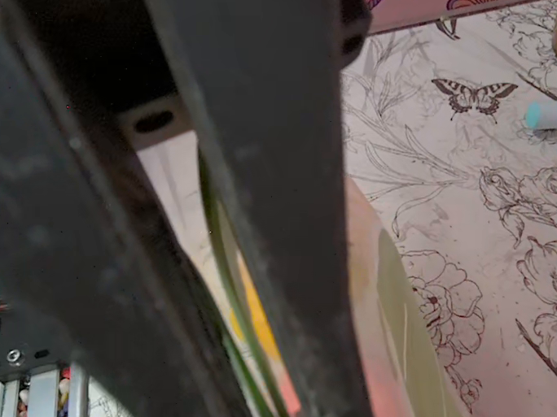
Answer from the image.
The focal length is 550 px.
Q: Which sits closer to the camera, the spot at pixel (333,124) or the spot at pixel (385,145), in this frame? Reply in plain English.
A: The spot at pixel (333,124), it seems.
Q: Which sits closer to the camera, the spot at pixel (530,222) or the spot at pixel (423,137), in this frame? Reply in plain English.
A: The spot at pixel (530,222), it seems.
Q: what's the real distance the spot at pixel (423,137) to the spot at pixel (505,140)
(Unit: inches) Reply in plain English.
A: Just about 3.2 inches.
